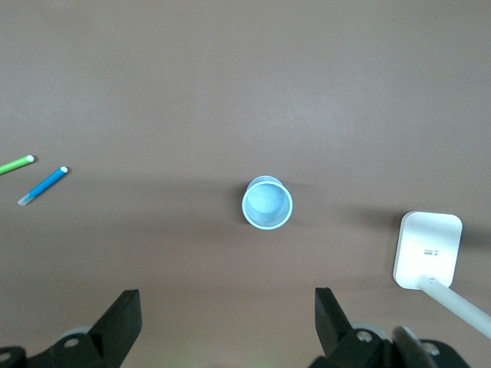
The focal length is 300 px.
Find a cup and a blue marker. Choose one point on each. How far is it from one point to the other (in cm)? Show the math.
Cup: pixel (266, 202), depth ≈ 62.5 cm
Blue marker: pixel (60, 172), depth ≈ 62.6 cm
Difference in the image plane ≈ 44.3 cm
Depth difference = 62.6 − 62.5 = 0.1 cm
Distance = √(difference in the image plane² + depth difference²) = √(44.3² + 0.1²) = 44.3 cm
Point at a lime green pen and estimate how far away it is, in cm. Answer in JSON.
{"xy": [29, 159], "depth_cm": 62.1}
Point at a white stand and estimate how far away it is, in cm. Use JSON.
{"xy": [426, 253], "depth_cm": 61.7}
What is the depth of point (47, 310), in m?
0.681
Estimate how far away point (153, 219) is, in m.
0.644
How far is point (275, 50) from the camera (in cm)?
59.0
